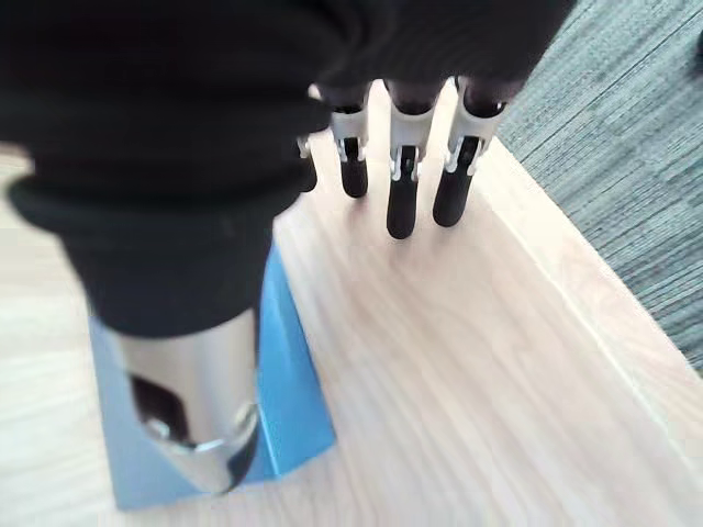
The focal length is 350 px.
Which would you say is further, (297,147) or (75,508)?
(75,508)

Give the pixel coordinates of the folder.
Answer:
(287, 373)

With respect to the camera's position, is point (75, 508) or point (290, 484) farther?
point (75, 508)

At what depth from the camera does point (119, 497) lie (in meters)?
0.235

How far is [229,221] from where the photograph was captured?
6.1 cm

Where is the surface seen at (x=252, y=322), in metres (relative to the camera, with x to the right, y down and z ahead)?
(-0.021, 0.010, 0.086)

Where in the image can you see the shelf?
(462, 373)

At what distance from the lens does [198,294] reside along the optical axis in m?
0.067

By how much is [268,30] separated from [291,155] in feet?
0.067

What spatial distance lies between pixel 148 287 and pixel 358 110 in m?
0.138

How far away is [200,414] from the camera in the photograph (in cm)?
8.5

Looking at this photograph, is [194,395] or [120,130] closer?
[120,130]

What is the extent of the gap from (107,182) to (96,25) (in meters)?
0.020

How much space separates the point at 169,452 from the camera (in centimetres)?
9.1

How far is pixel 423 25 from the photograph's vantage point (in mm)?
65

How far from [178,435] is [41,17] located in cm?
8.5

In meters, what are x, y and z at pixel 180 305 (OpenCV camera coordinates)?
(-0.030, 0.005, 0.068)

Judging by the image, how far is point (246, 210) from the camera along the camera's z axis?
2.46 inches

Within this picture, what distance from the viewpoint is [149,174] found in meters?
0.053
